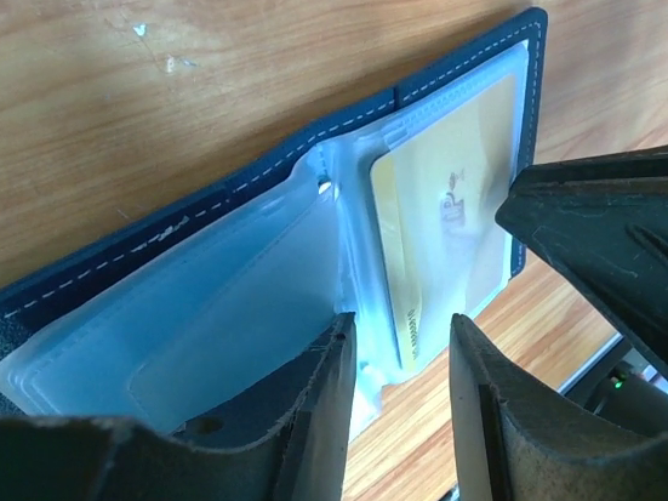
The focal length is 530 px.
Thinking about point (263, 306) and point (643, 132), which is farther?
point (643, 132)

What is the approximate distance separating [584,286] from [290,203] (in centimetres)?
9.0

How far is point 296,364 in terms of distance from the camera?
103mm

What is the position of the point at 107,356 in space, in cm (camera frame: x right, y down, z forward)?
(-4.0, 1.9, 10.0)

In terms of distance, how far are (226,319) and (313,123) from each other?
1.82 inches

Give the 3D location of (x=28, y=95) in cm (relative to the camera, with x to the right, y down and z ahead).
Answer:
(-4.6, -2.3, 8.6)

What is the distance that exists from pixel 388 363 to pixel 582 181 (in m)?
0.080

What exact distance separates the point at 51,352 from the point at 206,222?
3.4 centimetres

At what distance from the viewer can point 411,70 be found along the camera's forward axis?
127 mm

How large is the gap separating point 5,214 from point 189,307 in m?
0.034

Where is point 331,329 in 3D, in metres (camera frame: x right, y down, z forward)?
(0.000, 0.019, 0.128)

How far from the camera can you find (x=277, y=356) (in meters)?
0.127

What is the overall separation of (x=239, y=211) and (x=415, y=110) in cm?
4.8

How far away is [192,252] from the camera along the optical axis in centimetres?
10.4

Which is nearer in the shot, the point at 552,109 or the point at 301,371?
the point at 301,371

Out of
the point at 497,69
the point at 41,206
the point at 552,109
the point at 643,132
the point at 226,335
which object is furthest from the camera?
the point at 643,132

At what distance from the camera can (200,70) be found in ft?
0.324

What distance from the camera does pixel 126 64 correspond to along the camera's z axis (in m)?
0.091

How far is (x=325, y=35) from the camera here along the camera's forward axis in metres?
0.110

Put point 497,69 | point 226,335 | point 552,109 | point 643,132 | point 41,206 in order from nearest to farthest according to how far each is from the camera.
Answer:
point 41,206
point 226,335
point 497,69
point 552,109
point 643,132

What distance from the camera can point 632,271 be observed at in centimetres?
13.6

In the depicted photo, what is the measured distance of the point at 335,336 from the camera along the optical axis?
0.120m

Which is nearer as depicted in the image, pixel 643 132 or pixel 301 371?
pixel 301 371
